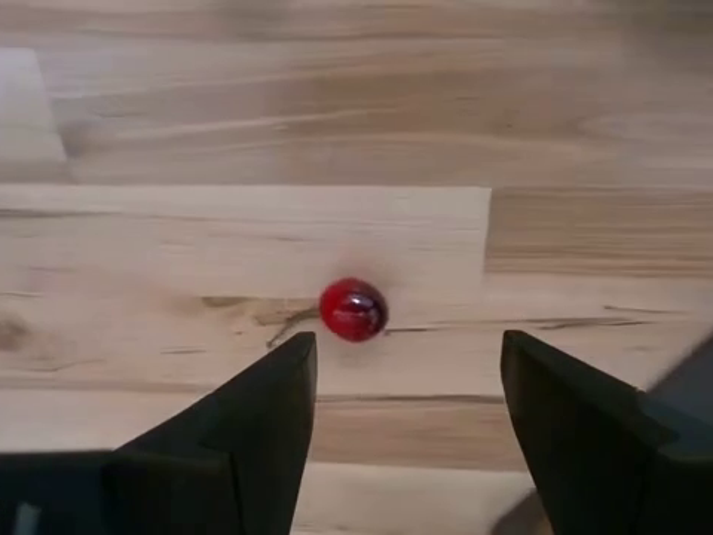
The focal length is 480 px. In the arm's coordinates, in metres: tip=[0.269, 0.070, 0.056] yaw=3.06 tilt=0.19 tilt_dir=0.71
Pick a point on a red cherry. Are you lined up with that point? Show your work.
Red cherry: pixel (352, 306)
Spot straight below the gripper: (427, 230)
Error right in the image ≈ -0.023 m
Error up in the image ≈ -0.021 m
Image right, in the arm's axes = (cos(yaw), sin(yaw)) = (cos(3.06), sin(3.06)) = (-0.997, 0.082)
Image up, in the arm's axes = (-sin(yaw), cos(yaw)) = (-0.082, -0.997)
Move = error right · image right + error up · image up = -0.023 · (-0.997, 0.082) + (-0.021) · (-0.082, -0.997) = (0.025, 0.019) m
Target = tip + move = (0.269, 0.070) + (0.025, 0.019) = (0.294, 0.089) m
Distance to move = √(0.025² + 0.019²) = 0.031 m
Lined up (within 0.02 m)? 0.031 ≥ 0.02, so no
